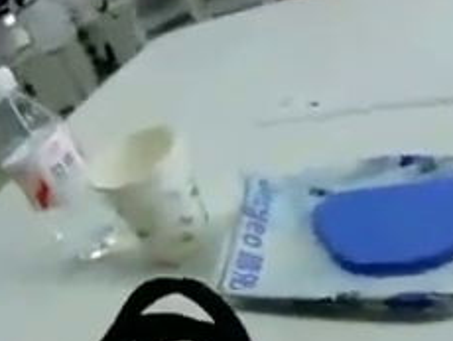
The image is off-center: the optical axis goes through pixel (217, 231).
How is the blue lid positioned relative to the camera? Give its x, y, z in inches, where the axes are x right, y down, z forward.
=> (3.7, -0.1, 9.1)
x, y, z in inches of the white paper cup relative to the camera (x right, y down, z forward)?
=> (-1.9, -1.1, 10.0)
